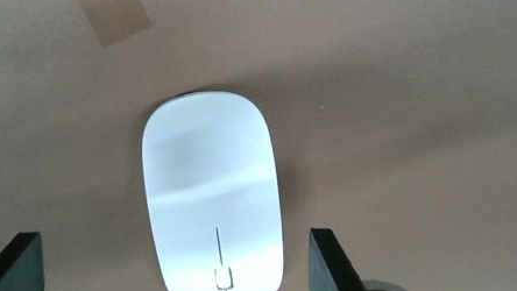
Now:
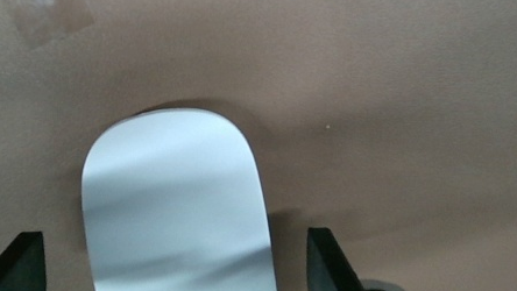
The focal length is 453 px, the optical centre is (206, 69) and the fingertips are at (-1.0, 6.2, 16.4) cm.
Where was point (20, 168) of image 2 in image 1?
[91, 133]
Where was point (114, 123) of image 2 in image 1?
[165, 102]
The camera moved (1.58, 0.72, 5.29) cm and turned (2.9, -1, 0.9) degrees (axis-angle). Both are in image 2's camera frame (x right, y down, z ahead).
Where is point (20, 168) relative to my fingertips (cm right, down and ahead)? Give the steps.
Same point in image 1: (91, 133)
Lens distortion: small
With the camera's turn undone = (91, 133) rotated by (-2.9, 1, -0.9) degrees = (100, 158)
Disparity in x = 100 − 20 = 80 px
Pixels from centre = 100 − 206 = -106 px
Depth = (focal length × move right − pixels from centre × move ahead) / disparity = (453 × 1.58 − (-106) × 5.29) / 80 = (715.74 − (-560.74)) / 80 = 1276.48 / 80 = 16.0 cm
Right of the camera = (x − centre x) × depth / focal length = (20 − 206) × 16.0 / 453 = -6.6 cm
Down from the camera = (y − centre y) × depth / focal length = (168 − 69) × 16.0 / 453 = 3.5 cm
Offset = (right, down, depth) − fingertips = (-6.6, 3.5, 16.0) − (-1.0, 6.2, 16.4) = (-5.6, -2.7, -0.4) cm
Would closing now pinch that exact spot? no
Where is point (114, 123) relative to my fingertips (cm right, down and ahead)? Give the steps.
Same point in image 1: (165, 102)
Lens distortion: small
With the camera's turn undone = (165, 102) rotated by (-2.9, 1, -0.9) degrees = (173, 126)
Disparity in x = 173 − 114 = 59 px
Pixels from centre = 173 − 206 = -33 px
Depth = (focal length × move right − pixels from centre × move ahead) / disparity = (453 × 1.58 − (-33) × 5.29) / 59 = (715.74 − (-174.57)) / 59 = 890.31 / 59 = 15.1 cm
Right of the camera = (x − centre x) × depth / focal length = (114 − 206) × 15.1 / 453 = -3.1 cm
Down from the camera = (y − centre y) × depth / focal length = (123 − 69) × 15.1 / 453 = 1.8 cm
Offset = (right, down, depth) − fingertips = (-3.1, 1.8, 15.1) − (-1.0, 6.2, 16.4) = (-2.1, -4.4, -1.3) cm
Would closing now pinch that exact spot? no
